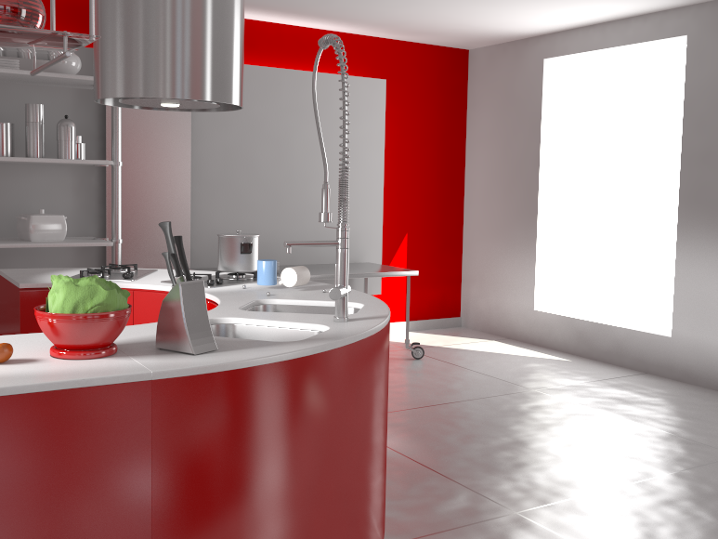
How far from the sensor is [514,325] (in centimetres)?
720

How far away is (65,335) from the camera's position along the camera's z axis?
1977 mm

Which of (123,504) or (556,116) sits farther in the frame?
(556,116)

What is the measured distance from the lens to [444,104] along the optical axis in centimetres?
751

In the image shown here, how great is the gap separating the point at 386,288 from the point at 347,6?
8.38 feet

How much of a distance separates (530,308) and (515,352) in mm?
531

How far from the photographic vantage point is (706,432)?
4531 millimetres

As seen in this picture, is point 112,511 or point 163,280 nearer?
point 112,511

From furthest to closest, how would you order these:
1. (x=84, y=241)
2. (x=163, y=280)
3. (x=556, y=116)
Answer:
(x=556, y=116) → (x=84, y=241) → (x=163, y=280)

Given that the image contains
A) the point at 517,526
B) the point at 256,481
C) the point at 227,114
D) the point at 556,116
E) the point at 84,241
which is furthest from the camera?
the point at 556,116

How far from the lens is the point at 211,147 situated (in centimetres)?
610

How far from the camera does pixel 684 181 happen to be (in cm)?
564

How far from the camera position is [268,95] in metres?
6.29

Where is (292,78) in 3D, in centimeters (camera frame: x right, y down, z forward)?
(-52, -148, 638)

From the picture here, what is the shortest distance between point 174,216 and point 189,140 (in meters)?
0.55

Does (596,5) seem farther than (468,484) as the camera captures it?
Yes

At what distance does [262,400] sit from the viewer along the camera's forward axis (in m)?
2.09

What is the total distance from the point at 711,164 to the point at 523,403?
2073mm

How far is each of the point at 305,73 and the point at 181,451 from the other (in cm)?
489

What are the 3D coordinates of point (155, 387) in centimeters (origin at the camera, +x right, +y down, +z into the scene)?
(-47, 27, 190)

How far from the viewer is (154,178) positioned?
5834mm

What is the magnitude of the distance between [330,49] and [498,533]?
4.73 m

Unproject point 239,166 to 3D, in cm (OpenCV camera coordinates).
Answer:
(-90, -78, 623)
